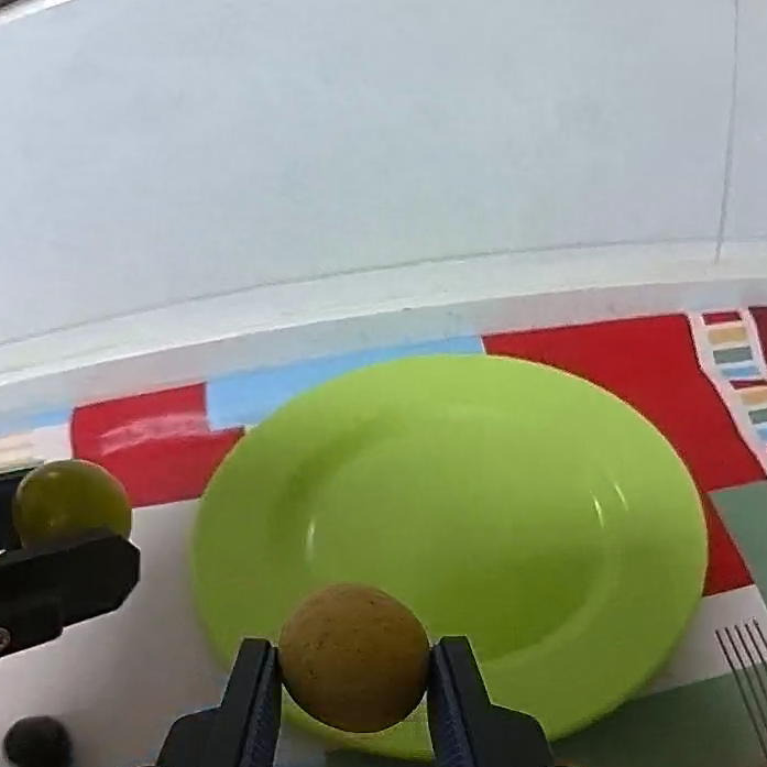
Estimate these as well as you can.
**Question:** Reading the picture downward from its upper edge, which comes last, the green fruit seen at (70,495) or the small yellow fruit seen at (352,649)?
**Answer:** the small yellow fruit

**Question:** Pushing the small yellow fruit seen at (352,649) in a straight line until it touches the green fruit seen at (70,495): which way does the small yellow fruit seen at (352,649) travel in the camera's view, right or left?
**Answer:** left

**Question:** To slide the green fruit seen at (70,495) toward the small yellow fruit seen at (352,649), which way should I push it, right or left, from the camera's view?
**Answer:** right

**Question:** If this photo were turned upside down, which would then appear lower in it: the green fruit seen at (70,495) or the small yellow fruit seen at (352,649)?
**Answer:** the green fruit

